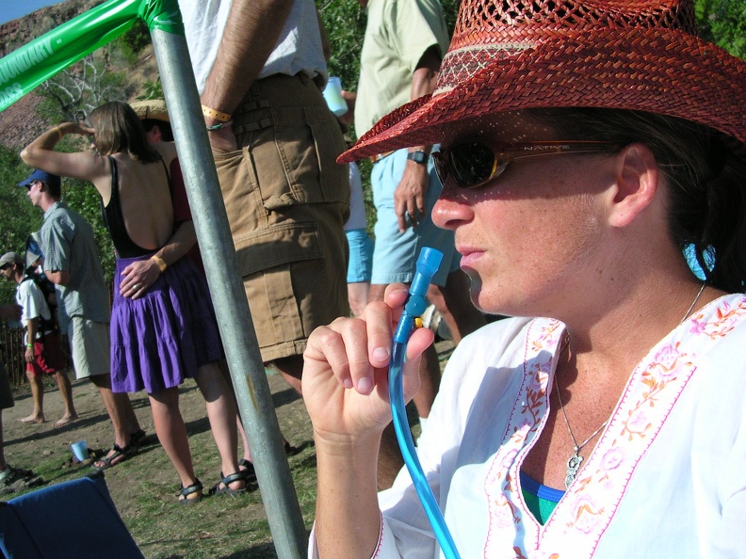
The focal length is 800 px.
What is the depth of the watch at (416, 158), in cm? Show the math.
Endpoints: (407, 155), (429, 158)
Real span ~ 6.6 cm
Span in pixels = sqrt((429 - 407)**2 + (158 - 155)**2) = 22 px
Distance = focal length * real span / span in pixels = 800 * 6.6 / 22 = 240.0 cm
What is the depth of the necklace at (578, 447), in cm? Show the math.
Endpoints: (706, 284), (565, 487)
Real span ~ 18.6 cm
Span in pixels = sqrt((706 - 565)**2 + (487 - 284)**2) = 247 px
Distance = focal length * real span / span in pixels = 800 * 18.6 / 247 = 60.2 cm
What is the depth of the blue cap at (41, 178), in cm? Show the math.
Endpoints: (18, 183), (60, 179)
Real span ~ 25.4 cm
Span in pixels = sqrt((60 - 18)**2 + (183 - 179)**2) = 42 px
Distance = focal length * real span / span in pixels = 800 * 25.4 / 42 = 483.8 cm
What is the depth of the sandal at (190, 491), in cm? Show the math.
Endpoints: (196, 478), (195, 503)
Real span ~ 10.4 cm
Span in pixels = sqrt((196 - 195)**2 + (503 - 478)**2) = 25 px
Distance = focal length * real span / span in pixels = 800 * 10.4 / 25 = 332.8 cm
